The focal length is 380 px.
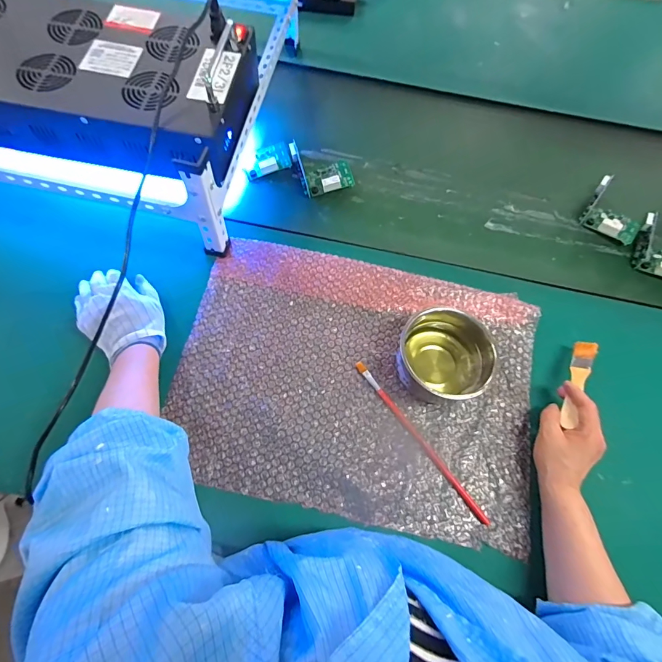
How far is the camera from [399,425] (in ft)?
1.688

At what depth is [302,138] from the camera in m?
0.734

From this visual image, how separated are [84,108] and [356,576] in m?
0.602

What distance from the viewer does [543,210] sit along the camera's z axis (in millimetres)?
683

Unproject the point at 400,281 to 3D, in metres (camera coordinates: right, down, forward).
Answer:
(0.103, -0.075, 0.581)

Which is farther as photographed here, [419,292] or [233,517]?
[419,292]

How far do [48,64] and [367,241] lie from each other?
1.651 ft

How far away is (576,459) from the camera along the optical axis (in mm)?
460

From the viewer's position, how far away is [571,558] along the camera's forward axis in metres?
0.428

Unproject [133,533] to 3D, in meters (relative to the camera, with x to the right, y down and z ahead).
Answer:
(-0.132, 0.135, 0.246)

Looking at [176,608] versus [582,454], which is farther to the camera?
[582,454]

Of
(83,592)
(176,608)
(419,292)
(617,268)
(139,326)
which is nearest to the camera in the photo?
(176,608)

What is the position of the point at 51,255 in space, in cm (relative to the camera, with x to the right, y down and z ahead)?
(-46.9, -12.6, 61.9)

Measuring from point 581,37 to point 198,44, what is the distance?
2.677ft

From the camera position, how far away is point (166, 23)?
0.550m

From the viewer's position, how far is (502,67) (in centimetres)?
78.2

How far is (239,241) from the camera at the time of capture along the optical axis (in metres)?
0.601

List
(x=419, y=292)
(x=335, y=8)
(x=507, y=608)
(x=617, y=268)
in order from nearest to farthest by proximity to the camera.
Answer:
(x=507, y=608)
(x=419, y=292)
(x=617, y=268)
(x=335, y=8)

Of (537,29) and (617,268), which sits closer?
(617,268)

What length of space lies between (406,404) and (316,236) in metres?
0.304

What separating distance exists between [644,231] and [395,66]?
1.777 feet

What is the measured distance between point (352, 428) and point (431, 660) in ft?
0.932

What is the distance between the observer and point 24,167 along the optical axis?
0.615 meters
